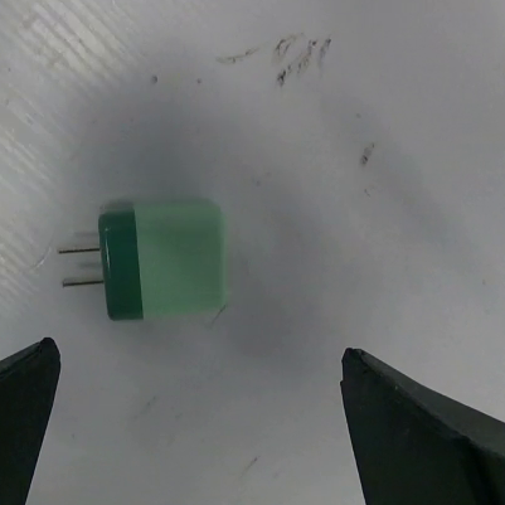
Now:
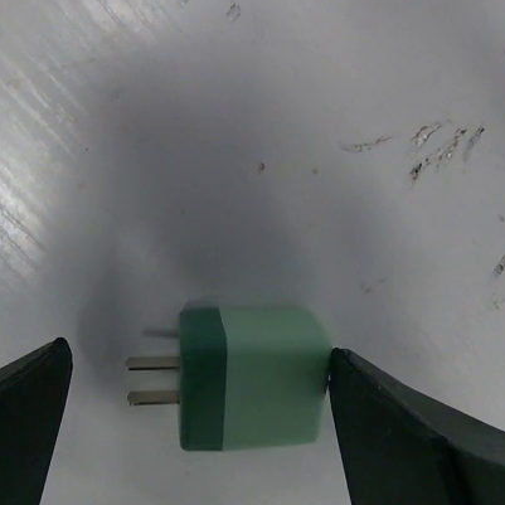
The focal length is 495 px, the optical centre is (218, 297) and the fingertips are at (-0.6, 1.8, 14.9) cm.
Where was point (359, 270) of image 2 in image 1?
[248, 165]
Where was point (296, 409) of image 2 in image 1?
[202, 277]
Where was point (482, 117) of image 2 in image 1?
[329, 30]
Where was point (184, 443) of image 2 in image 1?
[111, 316]
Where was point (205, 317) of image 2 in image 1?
[122, 213]
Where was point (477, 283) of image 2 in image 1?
[348, 173]
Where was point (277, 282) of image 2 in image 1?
[182, 179]
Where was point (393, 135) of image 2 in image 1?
[259, 47]
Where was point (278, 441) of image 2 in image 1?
[191, 304]
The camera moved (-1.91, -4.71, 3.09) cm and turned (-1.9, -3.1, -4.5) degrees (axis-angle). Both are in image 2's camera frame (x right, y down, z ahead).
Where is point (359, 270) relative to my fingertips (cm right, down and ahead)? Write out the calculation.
In image 1: (248, 165)
Lens distortion: small
Corrected for the turn = (248, 165) rotated by (1.9, 3.1, 4.5) degrees = (286, 150)
Disparity in y = 150 - 270 = -120 px
Pixels from centre = 150 - 297 = -147 px
Depth = (focal length × move down - pixels from centre × move ahead) / disparity = (495 × (-4.71) - (-147) × 3.09) / (-120) = (-2331.45 - (-454.23)) / (-120) = -1877.22 / (-120) = 15.6 cm
Right of the camera = (x - centre x) × depth / focal length = (359 - 218) × 15.6 / 495 = 4.4 cm
Down from the camera = (y - centre y) × depth / focal length = (270 - 297) × 15.6 / 495 = -0.9 cm
Offset = (right, down, depth) - fingertips = (4.4, -0.9, 15.6) - (-0.6, 1.8, 14.9) = (5.0, -2.7, 0.7) cm
Between the fingers? no
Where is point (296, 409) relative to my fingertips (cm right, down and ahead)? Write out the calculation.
In image 1: (202, 277)
Lens distortion: small
Corrected for the turn = (202, 277) rotated by (1.9, 3.1, 4.5) degrees = (231, 260)
Disparity in y = 260 - 409 = -149 px
Pixels from centre = 260 - 297 = -37 px
Depth = (focal length × move down - pixels from centre × move ahead) / disparity = (495 × (-4.71) - (-37) × 3.09) / (-149) = (-2331.45 - (-114.33)) / (-149) = -2217.12 / (-149) = 14.9 cm
Right of the camera = (x - centre x) × depth / focal length = (296 - 218) × 14.9 / 495 = 2.3 cm
Down from the camera = (y - centre y) × depth / focal length = (409 - 297) × 14.9 / 495 = 3.4 cm
Offset = (right, down, depth) - fingertips = (2.3, 3.4, 14.9) - (-0.6, 1.8, 14.9) = (2.9, 1.6, 0.0) cm
Between the fingers? maybe
